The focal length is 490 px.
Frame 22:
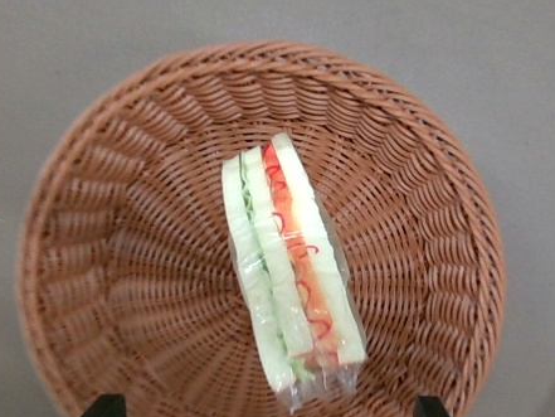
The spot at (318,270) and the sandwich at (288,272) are 15 mm apart.
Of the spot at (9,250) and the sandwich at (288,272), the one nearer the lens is the sandwich at (288,272).
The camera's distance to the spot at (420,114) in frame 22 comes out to 274 mm.
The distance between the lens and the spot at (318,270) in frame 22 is 240 mm.
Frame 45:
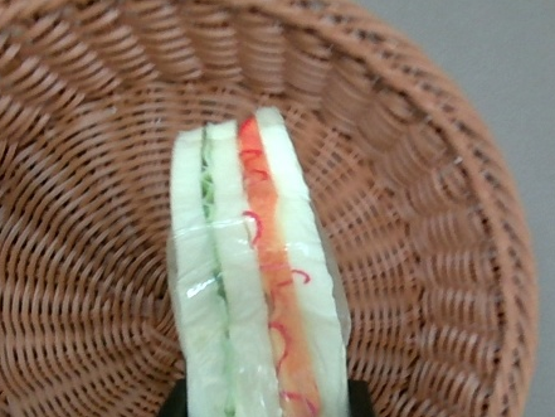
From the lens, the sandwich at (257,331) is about 137 mm away.
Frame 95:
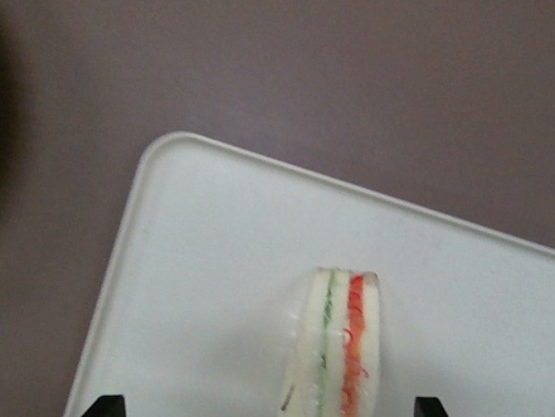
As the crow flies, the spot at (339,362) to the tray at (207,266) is 122 mm.
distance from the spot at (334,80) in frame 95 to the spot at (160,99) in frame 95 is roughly 132 mm
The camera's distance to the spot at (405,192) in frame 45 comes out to 228 mm.
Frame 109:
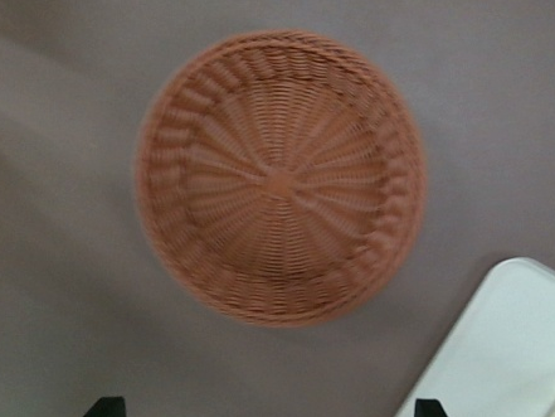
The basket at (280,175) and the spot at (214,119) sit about 92 mm from each other.
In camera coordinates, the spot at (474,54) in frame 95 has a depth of 374 mm.
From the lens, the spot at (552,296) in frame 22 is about 335 mm away.
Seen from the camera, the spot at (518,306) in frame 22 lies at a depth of 337 mm.
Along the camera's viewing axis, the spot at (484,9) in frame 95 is 376 mm out.
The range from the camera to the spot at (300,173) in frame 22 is 277 mm.
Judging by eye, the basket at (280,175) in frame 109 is 534 mm from the camera.
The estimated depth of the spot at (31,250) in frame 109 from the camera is 607 mm.
